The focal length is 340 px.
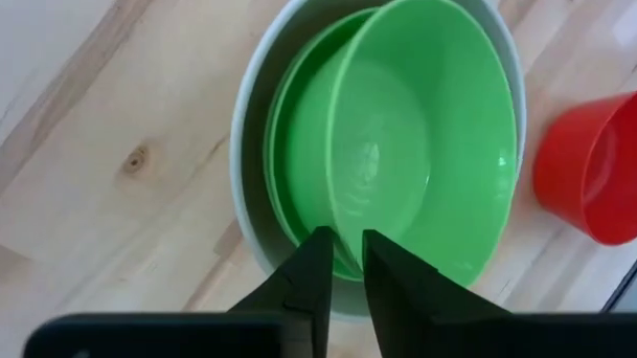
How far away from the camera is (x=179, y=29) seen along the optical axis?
0.167 metres

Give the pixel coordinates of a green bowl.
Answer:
(280, 149)

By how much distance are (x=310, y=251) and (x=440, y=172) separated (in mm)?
106

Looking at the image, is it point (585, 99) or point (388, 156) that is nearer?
point (388, 156)

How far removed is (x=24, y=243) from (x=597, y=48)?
40.7 cm

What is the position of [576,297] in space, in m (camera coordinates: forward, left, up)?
(0.339, -0.262, -0.121)

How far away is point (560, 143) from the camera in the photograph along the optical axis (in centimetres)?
25.2

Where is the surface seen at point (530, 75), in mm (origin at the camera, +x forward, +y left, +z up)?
(253, -159, 77)

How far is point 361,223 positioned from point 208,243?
0.304 feet

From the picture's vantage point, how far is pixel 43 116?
0.154 meters

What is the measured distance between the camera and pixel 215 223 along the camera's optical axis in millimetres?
193

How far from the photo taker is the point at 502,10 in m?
0.233

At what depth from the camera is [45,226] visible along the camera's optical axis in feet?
0.536

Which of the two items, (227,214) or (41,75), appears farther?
(227,214)

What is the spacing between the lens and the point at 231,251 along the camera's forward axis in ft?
0.655

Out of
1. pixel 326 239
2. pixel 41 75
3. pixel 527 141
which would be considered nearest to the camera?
pixel 326 239

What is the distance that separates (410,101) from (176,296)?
0.548 feet

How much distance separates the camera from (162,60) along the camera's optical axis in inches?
6.56
